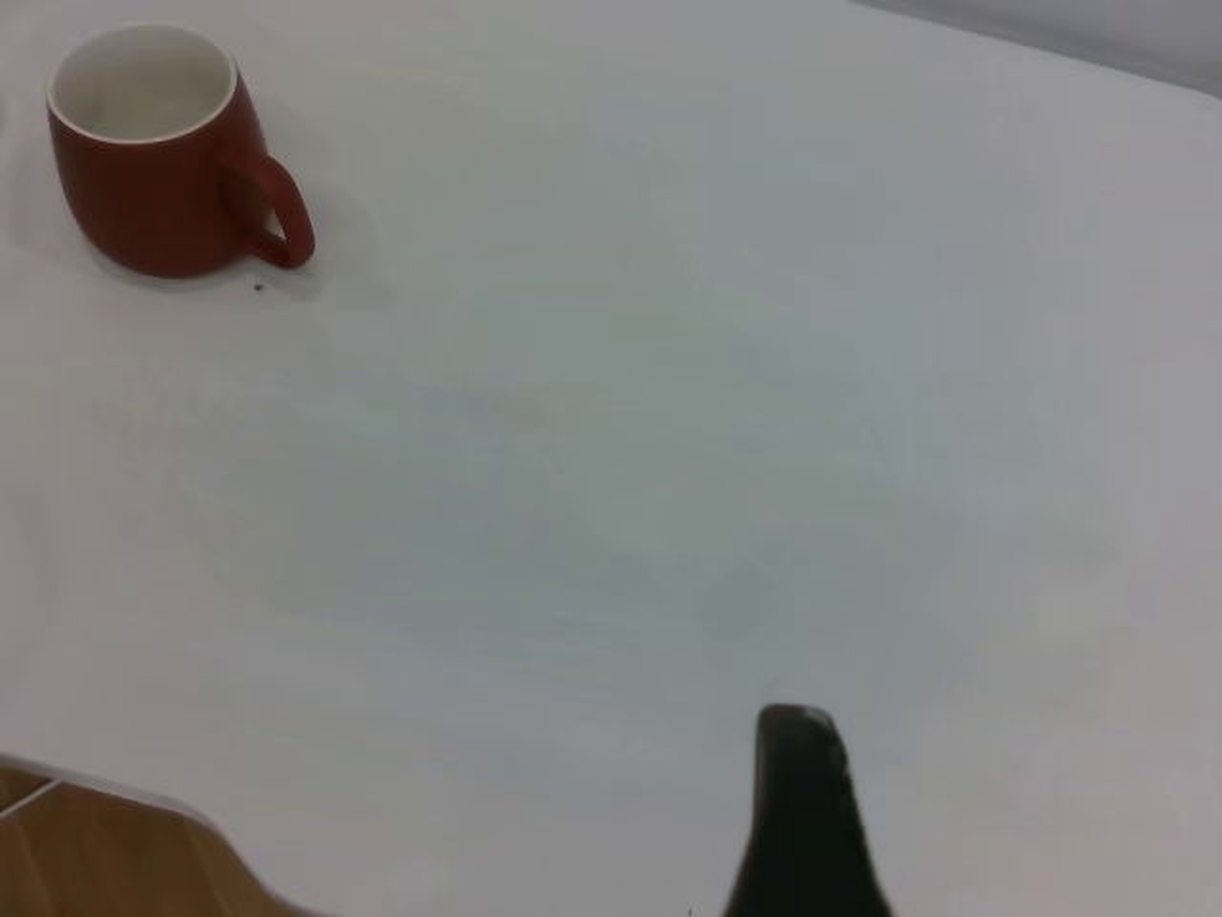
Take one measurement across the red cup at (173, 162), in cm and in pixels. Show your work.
Actual span ~ 9.3 cm
Edge pixels: (73, 212), (256, 122)
Apparent span = sqrt((256 - 73)**2 + (212 - 122)**2) = 204 px
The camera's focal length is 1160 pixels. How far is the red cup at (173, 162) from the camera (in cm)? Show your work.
Distance = focal length * actual span / apparent span = 1160 * 9.3 / 204 = 52.9 cm
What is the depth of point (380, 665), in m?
0.48
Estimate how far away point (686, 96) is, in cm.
66.6
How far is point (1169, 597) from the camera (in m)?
0.53
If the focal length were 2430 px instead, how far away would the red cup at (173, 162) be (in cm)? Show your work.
Distance = focal length * actual span / apparent span = 2430 * 9.3 / 204 = 110.8 cm
